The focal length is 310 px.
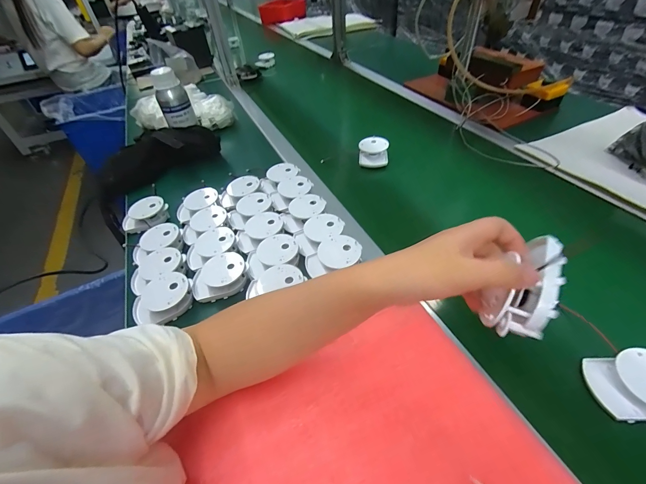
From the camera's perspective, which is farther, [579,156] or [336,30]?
[336,30]

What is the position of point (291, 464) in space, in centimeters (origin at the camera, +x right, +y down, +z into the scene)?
(-3.0, 21.2, 29.4)

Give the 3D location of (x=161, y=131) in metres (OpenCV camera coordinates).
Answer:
(-0.368, -0.252, 0.703)

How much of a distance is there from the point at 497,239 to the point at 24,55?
2.93 meters

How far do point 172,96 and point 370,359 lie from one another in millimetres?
708

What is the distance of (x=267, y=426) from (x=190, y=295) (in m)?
0.22

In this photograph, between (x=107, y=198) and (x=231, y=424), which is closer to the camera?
(x=231, y=424)

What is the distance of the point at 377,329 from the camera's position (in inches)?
14.66

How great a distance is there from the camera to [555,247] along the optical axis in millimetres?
235

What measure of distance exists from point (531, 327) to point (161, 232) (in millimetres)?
525

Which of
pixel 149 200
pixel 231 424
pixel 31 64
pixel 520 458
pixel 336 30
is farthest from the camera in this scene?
pixel 31 64

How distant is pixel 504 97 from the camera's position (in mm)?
761

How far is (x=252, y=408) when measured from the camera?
329 millimetres

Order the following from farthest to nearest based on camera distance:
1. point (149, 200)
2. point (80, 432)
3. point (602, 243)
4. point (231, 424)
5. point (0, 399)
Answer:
point (602, 243), point (149, 200), point (231, 424), point (80, 432), point (0, 399)

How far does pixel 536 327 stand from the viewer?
229mm

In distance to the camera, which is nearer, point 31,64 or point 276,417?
point 276,417

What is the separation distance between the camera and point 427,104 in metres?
0.90

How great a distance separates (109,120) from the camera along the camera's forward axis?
1.51 m

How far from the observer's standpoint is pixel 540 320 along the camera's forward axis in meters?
0.23

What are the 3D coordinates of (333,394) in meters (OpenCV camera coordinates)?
(0.012, 0.164, 0.332)

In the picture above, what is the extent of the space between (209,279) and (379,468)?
307 mm

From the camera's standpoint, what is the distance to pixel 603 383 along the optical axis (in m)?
0.32

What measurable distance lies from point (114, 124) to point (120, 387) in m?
1.73
